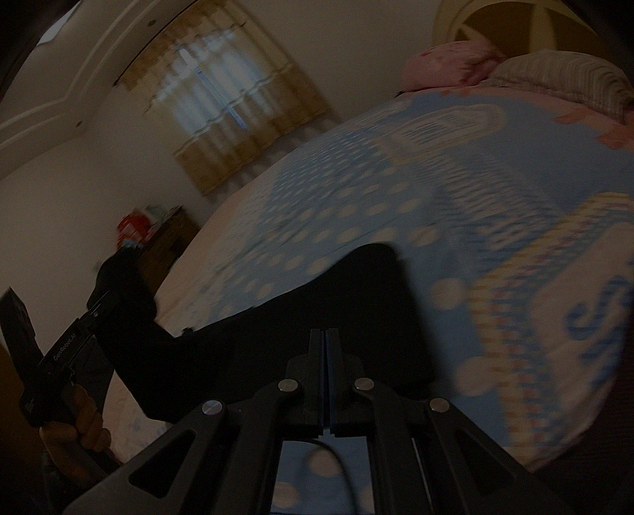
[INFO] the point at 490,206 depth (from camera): 20.1 centimeters
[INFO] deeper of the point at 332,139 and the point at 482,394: the point at 332,139
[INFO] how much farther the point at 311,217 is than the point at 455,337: 27.0 centimeters
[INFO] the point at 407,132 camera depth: 49.5 centimeters
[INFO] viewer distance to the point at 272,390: 7.3 centimeters
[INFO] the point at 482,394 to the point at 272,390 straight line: 13.5 centimeters
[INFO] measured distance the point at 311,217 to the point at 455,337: 32.5 centimeters
